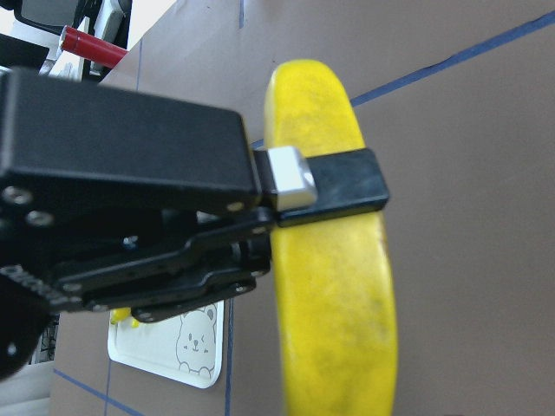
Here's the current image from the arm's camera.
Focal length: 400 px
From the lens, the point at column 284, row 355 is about 113 mm away.
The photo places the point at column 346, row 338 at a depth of 111 mm.
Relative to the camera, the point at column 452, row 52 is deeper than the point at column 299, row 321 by 234 mm.
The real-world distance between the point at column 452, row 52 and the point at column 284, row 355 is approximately 328 mm.
